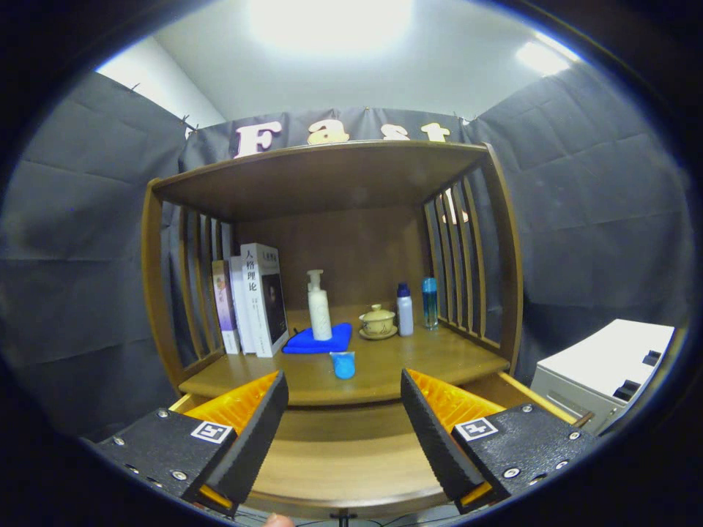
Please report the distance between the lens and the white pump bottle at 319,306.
Approximately 0.510m.

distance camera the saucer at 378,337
Approximately 0.502m.

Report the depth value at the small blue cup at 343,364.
The camera is 0.338m from the small blue cup at 343,364.

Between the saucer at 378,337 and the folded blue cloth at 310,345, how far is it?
Around 0.150m, point to point.

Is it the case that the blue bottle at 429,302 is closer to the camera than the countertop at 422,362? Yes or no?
No

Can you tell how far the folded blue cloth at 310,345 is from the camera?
The folded blue cloth at 310,345 sits about 0.466m away.

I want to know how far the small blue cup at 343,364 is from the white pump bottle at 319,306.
They're about 0.195m apart.

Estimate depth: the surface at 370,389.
0.289m.

